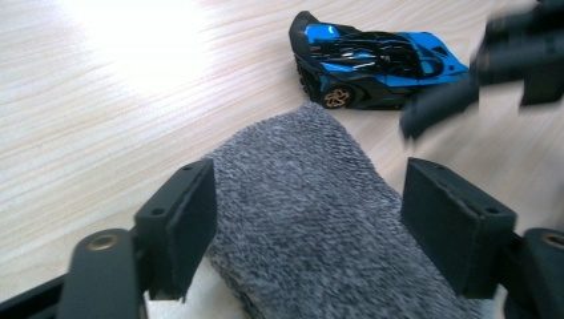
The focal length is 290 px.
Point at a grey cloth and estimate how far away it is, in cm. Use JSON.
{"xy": [315, 255], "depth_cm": 12.5}
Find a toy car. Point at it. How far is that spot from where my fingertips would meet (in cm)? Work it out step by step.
Where the fingertips would meet: at (306, 178), depth ≈ 11.4 cm
Toy car: at (363, 69), depth ≈ 19.4 cm
Forward = object depth − fingertip depth = 19.4 − 11.4 = 8.0 cm
Right of the fingertips ≈ 4.5 cm
Down from the fingertips ≈ -6.8 cm
Distance = √(forward² + right² + down²) = √(8.0² + 4.5² + (-6.8)²) = 11.4 cm
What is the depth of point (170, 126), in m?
0.177
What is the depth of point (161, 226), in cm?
6.4
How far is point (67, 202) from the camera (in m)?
0.142
